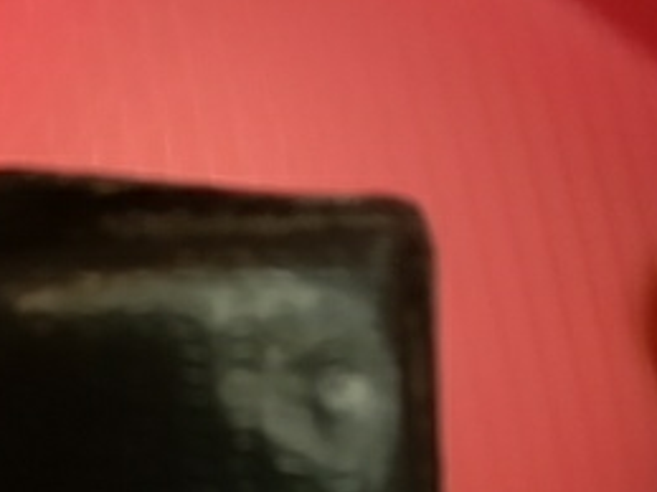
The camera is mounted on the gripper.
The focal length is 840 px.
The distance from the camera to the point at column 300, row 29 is 21.0 centimetres.
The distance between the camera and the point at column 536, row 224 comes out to 22.5 centimetres.
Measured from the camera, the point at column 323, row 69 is 21.1 centimetres away.
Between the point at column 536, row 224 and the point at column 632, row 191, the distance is 2.9 centimetres.
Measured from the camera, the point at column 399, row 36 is 21.8 centimetres away.
